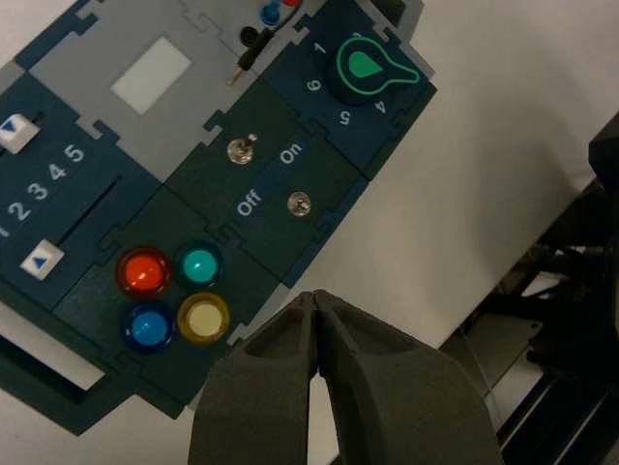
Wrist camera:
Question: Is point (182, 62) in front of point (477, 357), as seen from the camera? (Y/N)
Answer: Y

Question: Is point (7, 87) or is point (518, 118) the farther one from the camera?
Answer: Point (518, 118)

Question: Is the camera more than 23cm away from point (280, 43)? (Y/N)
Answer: Y

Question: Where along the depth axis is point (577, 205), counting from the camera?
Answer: 51.9cm

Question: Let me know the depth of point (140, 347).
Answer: 24.4cm

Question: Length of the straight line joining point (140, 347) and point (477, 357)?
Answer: 51.6cm

